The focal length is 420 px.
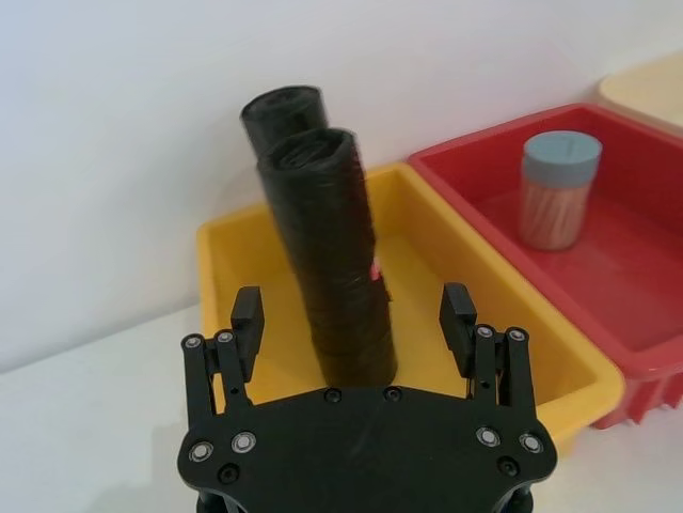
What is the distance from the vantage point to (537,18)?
34.3cm

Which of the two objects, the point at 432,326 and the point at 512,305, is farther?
the point at 432,326

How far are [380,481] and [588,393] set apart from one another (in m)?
0.13

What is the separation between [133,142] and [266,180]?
16.8 cm

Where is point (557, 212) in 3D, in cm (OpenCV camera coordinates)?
(16.8, -3.6, 32.3)

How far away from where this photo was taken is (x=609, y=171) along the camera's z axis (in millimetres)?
380

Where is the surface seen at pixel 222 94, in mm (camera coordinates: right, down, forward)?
(-84, -116, 296)

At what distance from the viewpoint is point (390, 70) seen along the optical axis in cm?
32.2

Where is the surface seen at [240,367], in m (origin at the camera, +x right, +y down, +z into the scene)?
(-0.034, 0.037, 0.145)

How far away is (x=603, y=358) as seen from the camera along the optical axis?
19.0 cm

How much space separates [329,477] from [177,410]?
0.23m

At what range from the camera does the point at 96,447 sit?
0.28 meters

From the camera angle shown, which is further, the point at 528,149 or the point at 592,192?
the point at 592,192

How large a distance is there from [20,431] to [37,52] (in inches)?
9.85

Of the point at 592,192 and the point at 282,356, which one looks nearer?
the point at 282,356

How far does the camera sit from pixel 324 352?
0.24 metres

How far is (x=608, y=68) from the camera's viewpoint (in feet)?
1.31

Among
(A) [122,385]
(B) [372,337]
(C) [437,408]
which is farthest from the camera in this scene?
(A) [122,385]

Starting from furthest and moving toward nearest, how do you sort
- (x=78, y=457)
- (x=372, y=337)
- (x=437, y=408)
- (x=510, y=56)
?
(x=510, y=56) → (x=78, y=457) → (x=372, y=337) → (x=437, y=408)

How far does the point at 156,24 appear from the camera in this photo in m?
0.26

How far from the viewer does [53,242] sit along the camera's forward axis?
12.32 inches

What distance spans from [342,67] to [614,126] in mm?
244
